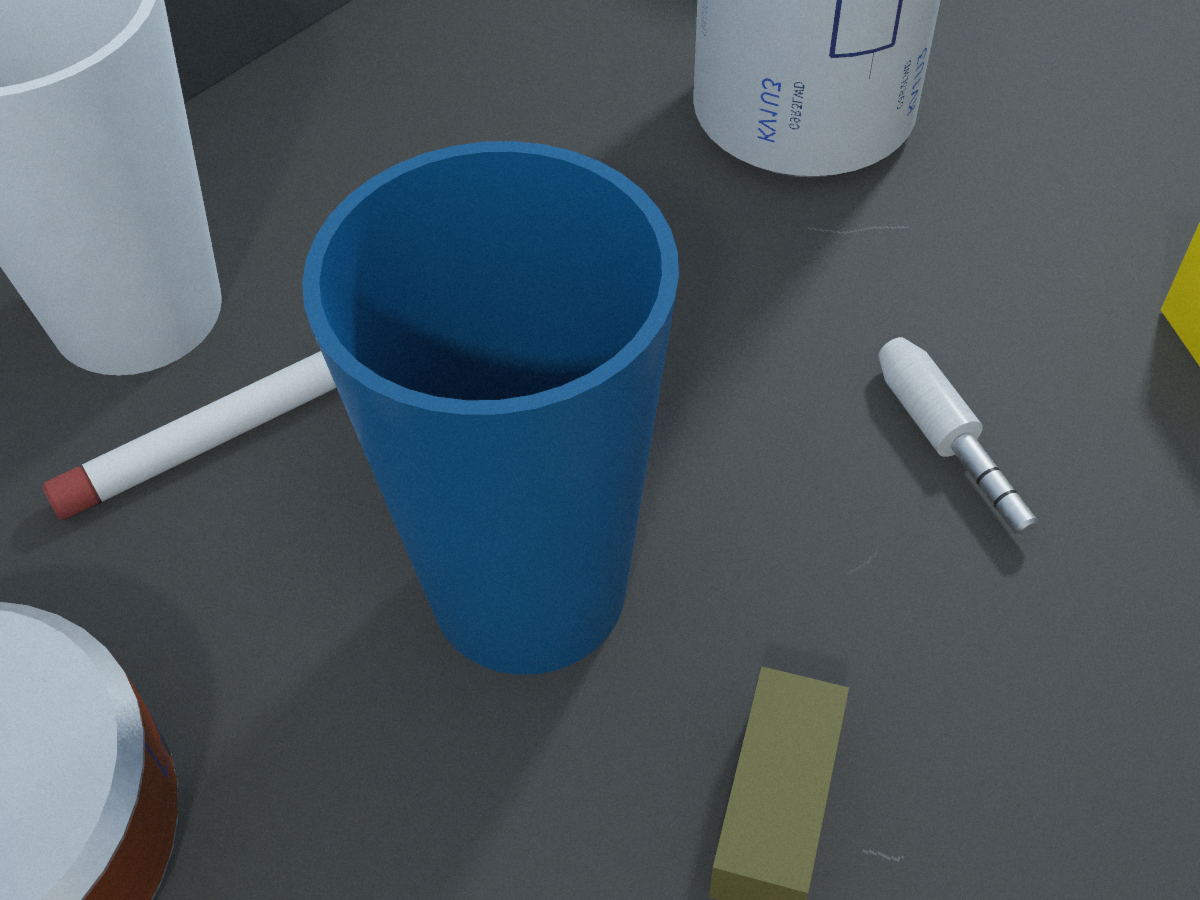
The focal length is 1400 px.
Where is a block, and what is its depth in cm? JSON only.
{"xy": [779, 789], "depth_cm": 28.7}
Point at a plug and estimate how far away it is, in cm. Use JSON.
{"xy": [950, 425], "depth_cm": 34.9}
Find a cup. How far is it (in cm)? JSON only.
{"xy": [500, 321], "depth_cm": 29.9}
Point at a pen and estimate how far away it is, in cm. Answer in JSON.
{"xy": [188, 436], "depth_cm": 35.5}
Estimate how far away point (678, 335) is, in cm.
38.4
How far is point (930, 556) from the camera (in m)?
0.340
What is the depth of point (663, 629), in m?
0.330
